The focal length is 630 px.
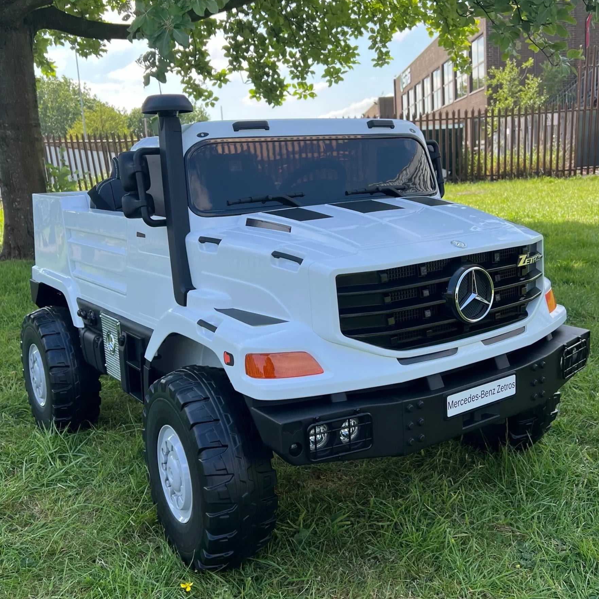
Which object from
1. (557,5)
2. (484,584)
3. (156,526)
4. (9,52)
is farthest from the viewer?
(9,52)

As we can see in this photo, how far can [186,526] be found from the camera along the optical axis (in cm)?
285

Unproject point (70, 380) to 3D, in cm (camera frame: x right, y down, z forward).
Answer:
(-151, 54, 419)

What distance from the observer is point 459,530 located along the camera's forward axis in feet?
9.97

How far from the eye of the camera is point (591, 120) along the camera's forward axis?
18932 millimetres

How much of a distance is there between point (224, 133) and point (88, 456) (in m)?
2.19

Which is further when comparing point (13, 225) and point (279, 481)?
point (13, 225)

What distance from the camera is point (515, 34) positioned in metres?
5.44

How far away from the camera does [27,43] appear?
9.28 metres

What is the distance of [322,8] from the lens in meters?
10.7

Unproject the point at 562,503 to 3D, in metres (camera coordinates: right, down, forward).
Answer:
(1.33, 1.02, 3.18)

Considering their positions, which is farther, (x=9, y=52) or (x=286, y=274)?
(x=9, y=52)

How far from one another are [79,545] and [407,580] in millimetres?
1574

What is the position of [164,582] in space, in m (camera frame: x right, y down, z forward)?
(-0.59, 1.23, 2.76)

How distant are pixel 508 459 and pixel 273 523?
152cm

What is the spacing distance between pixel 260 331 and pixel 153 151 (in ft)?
3.98

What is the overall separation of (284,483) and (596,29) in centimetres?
3233

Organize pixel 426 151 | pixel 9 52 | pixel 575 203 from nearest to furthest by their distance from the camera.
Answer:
pixel 426 151, pixel 9 52, pixel 575 203

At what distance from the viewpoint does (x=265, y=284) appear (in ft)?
9.23

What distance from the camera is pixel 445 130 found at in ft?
62.8

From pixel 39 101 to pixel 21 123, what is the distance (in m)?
78.2

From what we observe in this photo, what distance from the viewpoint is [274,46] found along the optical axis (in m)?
11.2

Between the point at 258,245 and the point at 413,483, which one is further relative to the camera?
the point at 413,483
